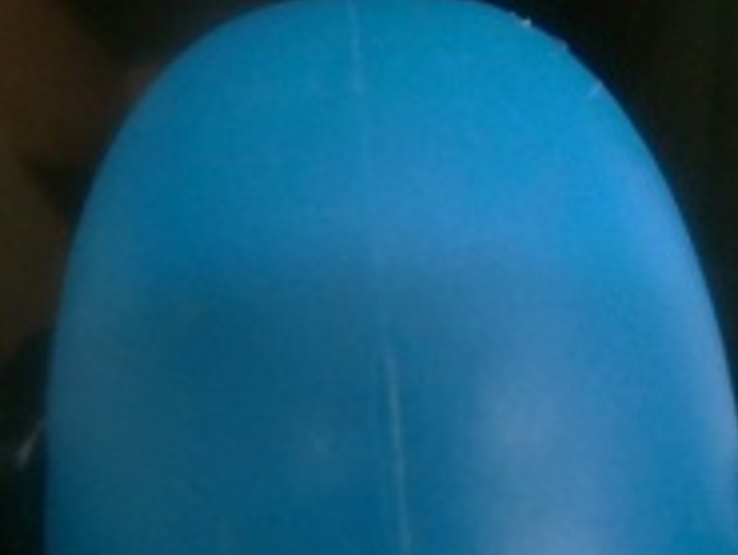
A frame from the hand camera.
### what is distance of the blue bottle at pixel 400,369 to the camera
No need to be exact.
7 cm

### Compute the norm of the vector from the blue bottle at pixel 400,369 to the spot at pixel 333,161. No need to be exact.
2 cm

### Give me the range from the camera to the spot at pixel 712,501. No need to be exact.
7 cm

### depth of the spot at pixel 420,289
No need to be exact.
7 cm

### Please tell me the depth of the spot at pixel 660,453 as seen from the camera. No need to be exact.
7 cm

### Find the distance between the spot at pixel 428,313 and the camera. No need to be exact.
7 cm

### What depth does the camera see the spot at pixel 245,197 at? No need to be exact.
7 cm

